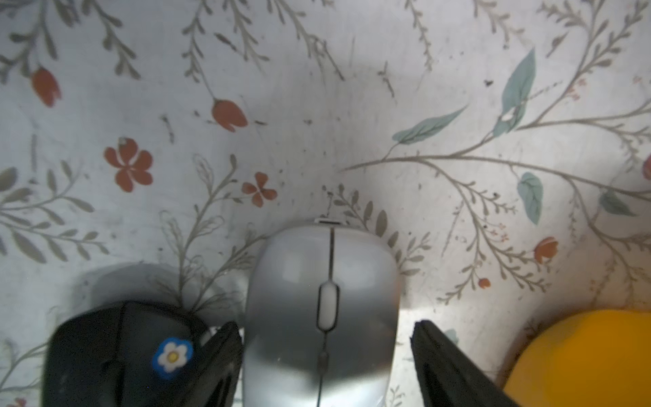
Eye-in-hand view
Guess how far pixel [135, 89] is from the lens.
Approximately 7.4 cm.
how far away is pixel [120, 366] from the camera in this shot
Approximately 7.6 cm.
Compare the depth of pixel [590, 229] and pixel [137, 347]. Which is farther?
Pixel [590, 229].
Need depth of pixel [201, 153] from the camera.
Approximately 8.0 cm.
